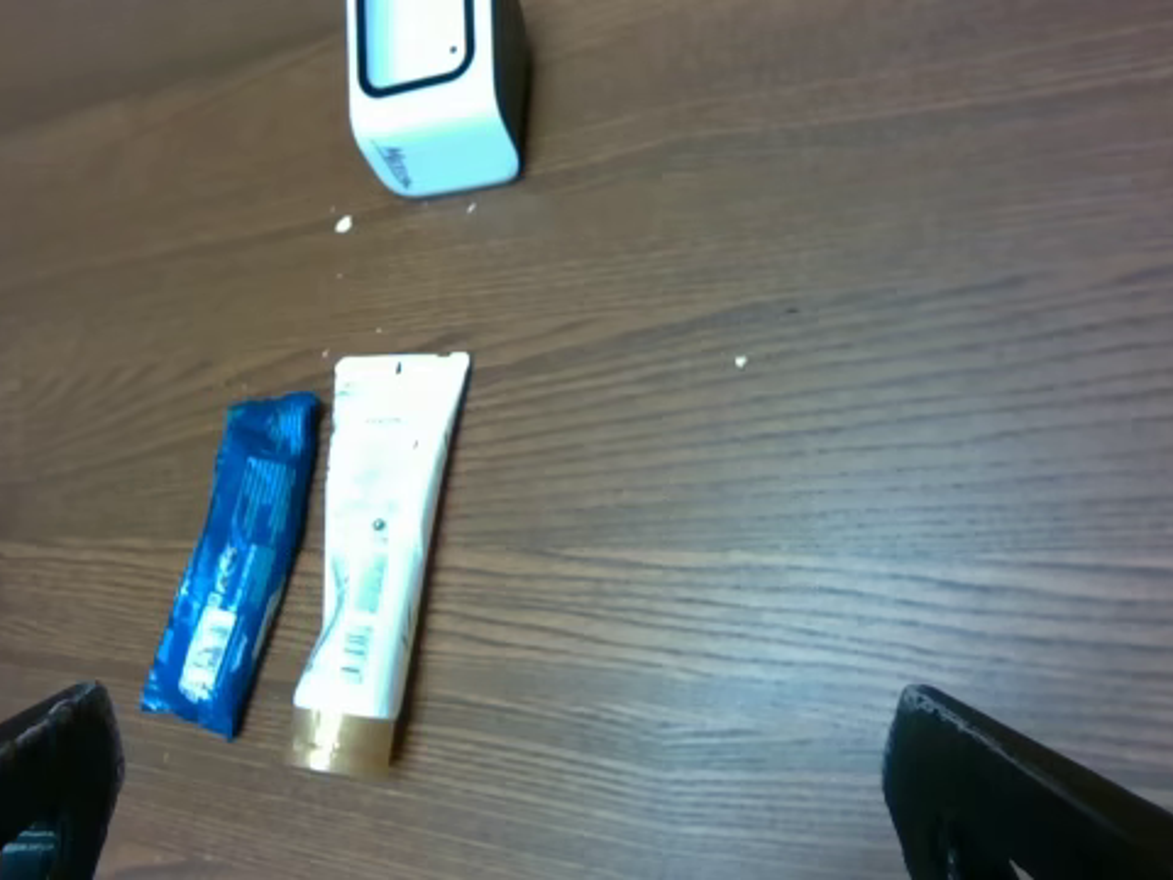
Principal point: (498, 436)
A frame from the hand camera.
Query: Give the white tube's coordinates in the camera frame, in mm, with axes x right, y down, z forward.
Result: (-56, -25, 428)
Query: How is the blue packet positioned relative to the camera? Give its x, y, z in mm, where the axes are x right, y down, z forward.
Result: (-132, 63, 410)
